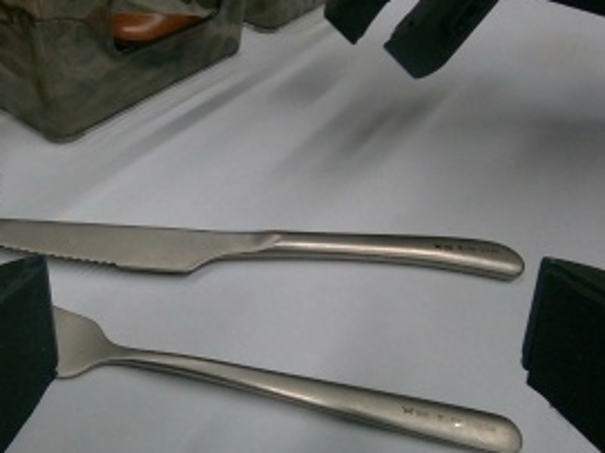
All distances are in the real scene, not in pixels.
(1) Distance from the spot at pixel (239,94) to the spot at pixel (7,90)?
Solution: It comes to 0.121 m.
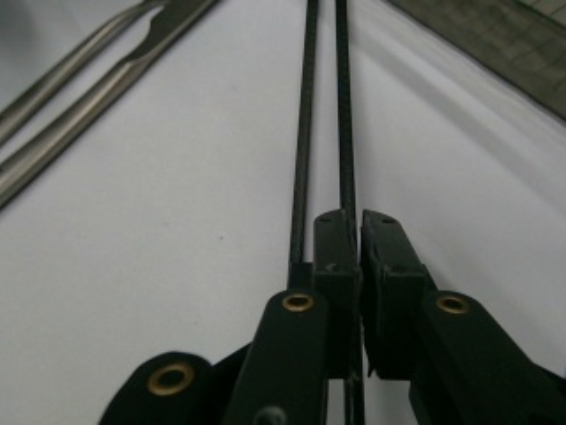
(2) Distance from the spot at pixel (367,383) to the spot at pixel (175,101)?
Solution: It comes to 0.142 m.
